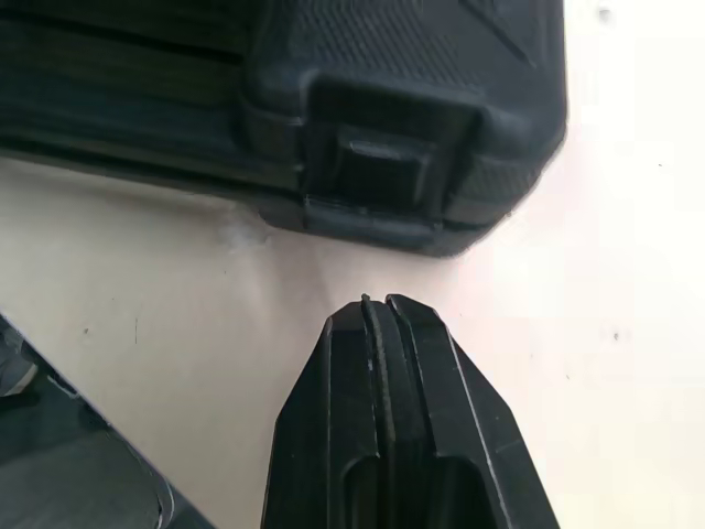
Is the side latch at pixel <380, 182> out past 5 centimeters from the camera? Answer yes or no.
Yes.

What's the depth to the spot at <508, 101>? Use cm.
~7.5 centimeters.

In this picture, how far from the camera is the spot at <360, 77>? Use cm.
~7.3 centimeters.

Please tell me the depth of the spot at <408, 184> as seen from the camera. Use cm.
~9.3 centimeters.

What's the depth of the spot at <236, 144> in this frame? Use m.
~0.089 meters.

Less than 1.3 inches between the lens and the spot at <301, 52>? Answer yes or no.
No.

